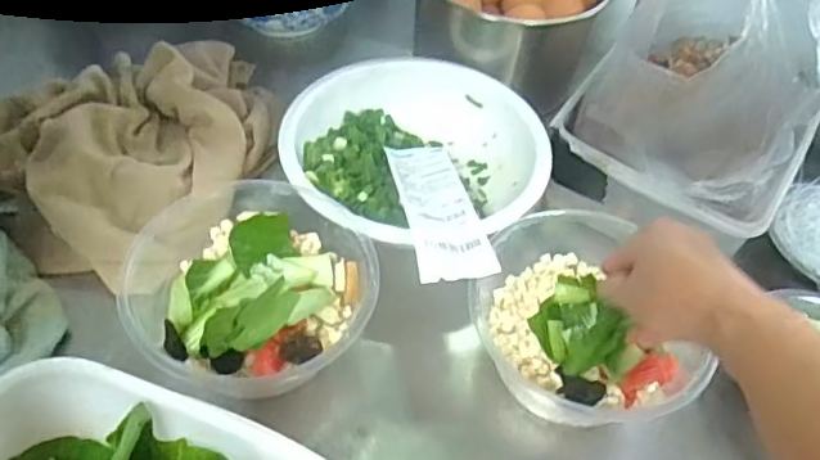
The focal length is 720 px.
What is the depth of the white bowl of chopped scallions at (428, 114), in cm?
61.7
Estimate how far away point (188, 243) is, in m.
0.48
